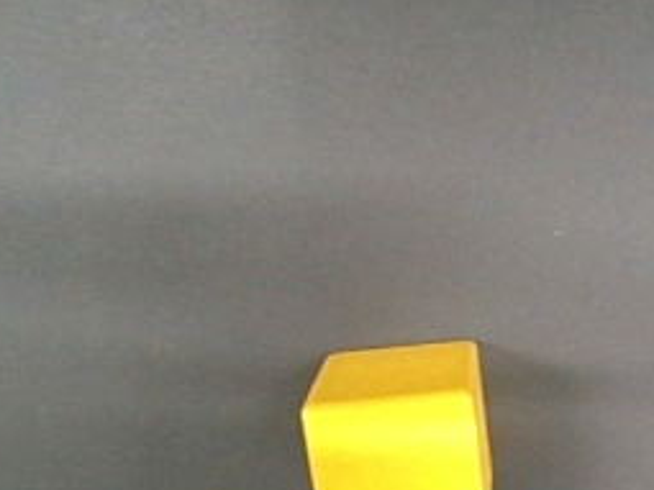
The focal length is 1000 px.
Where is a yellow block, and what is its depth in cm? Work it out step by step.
Position in the image: (396, 442)
Endpoints: (308, 458), (487, 441)
Apparent size = √((487 − 308)² + (458 − 441)²) = 180 px
Real size ≈ 5.1 cm
Depth = focal length × real size ÷ apparent size = 1000 × 5.1 ÷ 180 = 28.3 cm
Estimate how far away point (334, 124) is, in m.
0.313
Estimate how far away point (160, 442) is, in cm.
34.3
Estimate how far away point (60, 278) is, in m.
0.329
